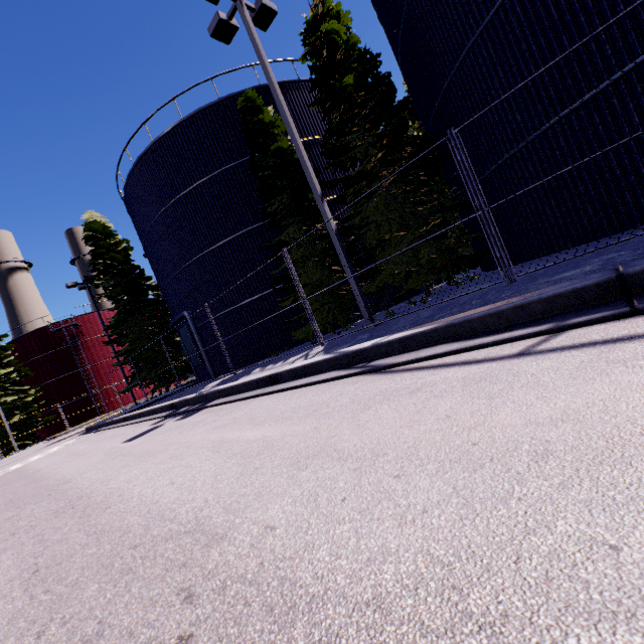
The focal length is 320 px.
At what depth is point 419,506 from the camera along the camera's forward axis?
4.33ft

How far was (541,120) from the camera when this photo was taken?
773 cm

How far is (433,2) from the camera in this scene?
928 cm

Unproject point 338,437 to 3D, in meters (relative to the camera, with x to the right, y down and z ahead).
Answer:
(0.12, 0.86, 2.41)

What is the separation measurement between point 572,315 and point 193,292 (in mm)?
16840

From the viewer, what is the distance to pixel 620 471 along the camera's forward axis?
1.09 m

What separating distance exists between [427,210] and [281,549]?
36.4ft

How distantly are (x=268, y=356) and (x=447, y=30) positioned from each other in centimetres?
1350

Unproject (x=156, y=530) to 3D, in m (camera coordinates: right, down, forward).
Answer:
(-1.08, 1.36, 2.09)

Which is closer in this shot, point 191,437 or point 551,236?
point 191,437

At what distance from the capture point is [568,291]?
2.93 metres

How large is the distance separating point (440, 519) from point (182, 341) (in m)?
19.7

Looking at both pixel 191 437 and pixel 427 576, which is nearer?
pixel 427 576

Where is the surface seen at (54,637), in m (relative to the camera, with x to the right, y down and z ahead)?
(-1.20, 1.41, 1.44)

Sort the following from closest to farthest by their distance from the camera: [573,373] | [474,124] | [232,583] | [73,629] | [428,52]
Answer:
[232,583] → [73,629] → [573,373] → [474,124] → [428,52]

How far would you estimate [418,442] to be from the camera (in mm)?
1850

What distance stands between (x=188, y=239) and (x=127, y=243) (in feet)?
38.0

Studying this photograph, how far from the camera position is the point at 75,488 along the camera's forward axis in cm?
441

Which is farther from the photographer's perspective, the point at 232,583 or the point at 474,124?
the point at 474,124

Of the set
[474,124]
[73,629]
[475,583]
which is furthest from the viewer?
[474,124]

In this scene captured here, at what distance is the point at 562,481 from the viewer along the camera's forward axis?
1149mm

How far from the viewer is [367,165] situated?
1179cm

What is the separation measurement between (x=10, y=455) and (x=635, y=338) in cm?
4421
